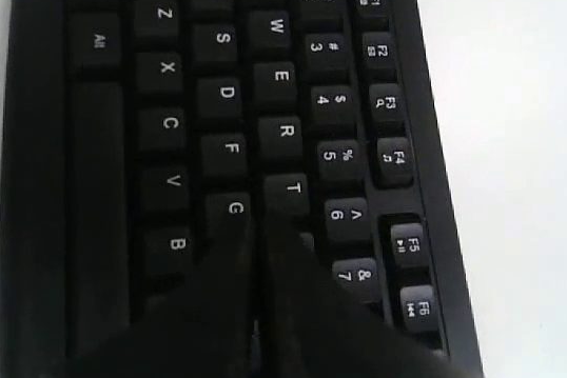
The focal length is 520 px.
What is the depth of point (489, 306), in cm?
18.9
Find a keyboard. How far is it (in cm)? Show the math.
Position in the image: (217, 56)
Endpoints: (3, 155), (435, 121)
Size in the image = √((435 - 3)² + (155 - 121)²) = 433 px
Physical size ≈ 14.3 cm
Depth = focal length · physical size / size in the image = 520 · 14.3 / 433 = 17.2 cm
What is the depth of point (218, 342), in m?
0.06
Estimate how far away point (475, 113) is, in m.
0.21
